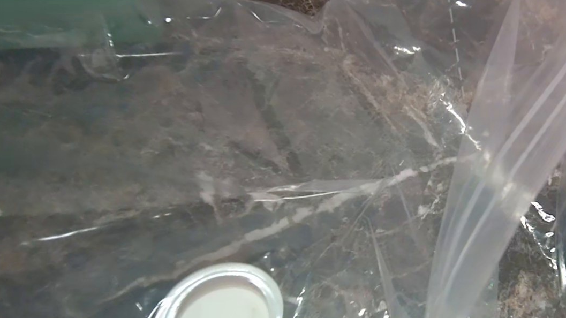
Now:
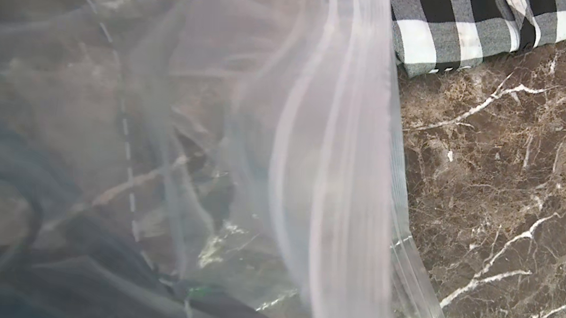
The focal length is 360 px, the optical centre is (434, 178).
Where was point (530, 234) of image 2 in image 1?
out of view
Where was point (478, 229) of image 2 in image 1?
out of view
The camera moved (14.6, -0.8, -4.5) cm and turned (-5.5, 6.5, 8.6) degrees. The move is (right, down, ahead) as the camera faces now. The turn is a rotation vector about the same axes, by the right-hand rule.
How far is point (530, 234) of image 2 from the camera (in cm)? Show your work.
In image 1: out of view, so can't triangulate
Estimated depth ≈ 45.7 cm
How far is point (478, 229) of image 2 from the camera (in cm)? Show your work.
In image 1: out of view, so can't triangulate
Estimated depth ≈ 41.5 cm
